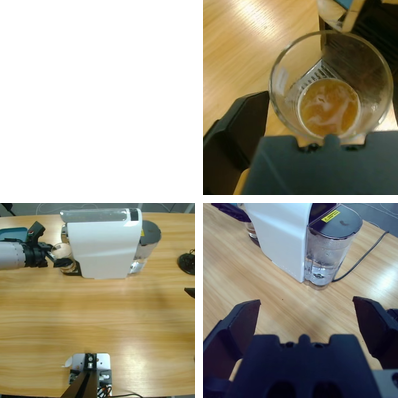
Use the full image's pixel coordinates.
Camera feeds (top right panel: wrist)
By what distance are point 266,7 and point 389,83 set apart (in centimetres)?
24.3

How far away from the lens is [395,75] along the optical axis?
0.108m

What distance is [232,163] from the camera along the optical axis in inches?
3.37

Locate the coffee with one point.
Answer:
(328, 110)

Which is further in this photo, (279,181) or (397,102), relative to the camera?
(397,102)

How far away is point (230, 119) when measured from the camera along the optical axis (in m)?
0.083

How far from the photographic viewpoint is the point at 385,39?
0.090 metres

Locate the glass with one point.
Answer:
[331,90]

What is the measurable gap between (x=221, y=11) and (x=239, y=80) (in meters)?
0.124

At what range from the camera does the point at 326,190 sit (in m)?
0.041

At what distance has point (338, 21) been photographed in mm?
62

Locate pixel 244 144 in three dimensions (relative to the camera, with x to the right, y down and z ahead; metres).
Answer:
(-0.030, 0.026, 0.090)

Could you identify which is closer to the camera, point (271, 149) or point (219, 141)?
point (271, 149)

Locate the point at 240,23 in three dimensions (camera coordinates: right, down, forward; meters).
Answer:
(-0.088, -0.111, 0.254)

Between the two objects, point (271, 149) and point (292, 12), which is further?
point (292, 12)

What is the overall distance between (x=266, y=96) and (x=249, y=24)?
179 mm

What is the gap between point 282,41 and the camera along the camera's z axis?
0.771 feet

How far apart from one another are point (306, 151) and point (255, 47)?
21.4cm

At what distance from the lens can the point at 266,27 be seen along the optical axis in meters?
0.247
